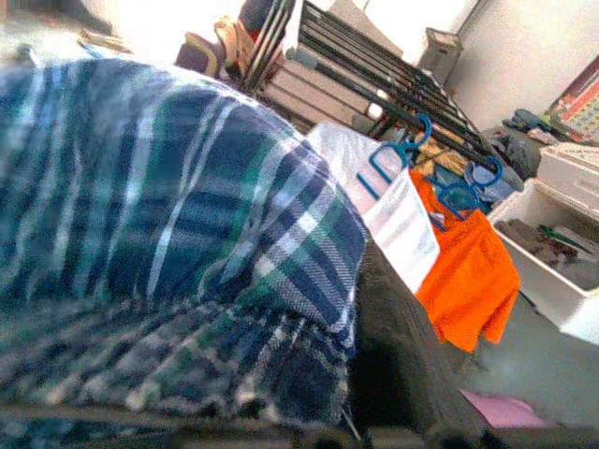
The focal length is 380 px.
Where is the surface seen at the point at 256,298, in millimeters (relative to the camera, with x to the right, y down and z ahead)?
(-8, 14, 67)

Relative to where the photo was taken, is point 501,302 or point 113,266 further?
point 501,302

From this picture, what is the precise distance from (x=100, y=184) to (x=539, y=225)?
1.274 m

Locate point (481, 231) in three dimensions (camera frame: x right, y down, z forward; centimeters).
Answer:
(34.3, 2.0, 72.3)

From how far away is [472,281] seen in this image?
2.368 ft

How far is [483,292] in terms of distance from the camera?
723 millimetres

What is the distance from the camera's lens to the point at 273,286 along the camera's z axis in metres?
0.066

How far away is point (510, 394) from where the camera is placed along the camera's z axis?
0.806 m

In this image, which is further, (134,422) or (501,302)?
(501,302)

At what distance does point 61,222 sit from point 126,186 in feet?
0.052

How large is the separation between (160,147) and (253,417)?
0.054 m

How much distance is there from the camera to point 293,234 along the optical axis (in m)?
0.068

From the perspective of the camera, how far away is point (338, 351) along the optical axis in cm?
6.4

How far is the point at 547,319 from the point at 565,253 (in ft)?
0.615

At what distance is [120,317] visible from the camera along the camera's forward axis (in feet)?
0.239

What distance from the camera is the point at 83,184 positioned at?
8.0 cm

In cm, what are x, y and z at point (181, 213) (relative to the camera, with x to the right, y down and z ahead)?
(-2.4, -0.1, 7.5)

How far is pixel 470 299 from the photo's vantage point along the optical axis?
0.729 meters

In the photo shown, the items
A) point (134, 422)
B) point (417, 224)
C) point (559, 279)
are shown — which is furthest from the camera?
point (559, 279)

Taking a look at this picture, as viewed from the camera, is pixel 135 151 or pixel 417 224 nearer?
pixel 135 151

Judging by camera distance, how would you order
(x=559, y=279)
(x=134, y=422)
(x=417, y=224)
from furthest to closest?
(x=559, y=279), (x=417, y=224), (x=134, y=422)

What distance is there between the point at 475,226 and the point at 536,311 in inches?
16.10

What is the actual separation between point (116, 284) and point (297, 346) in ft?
0.132
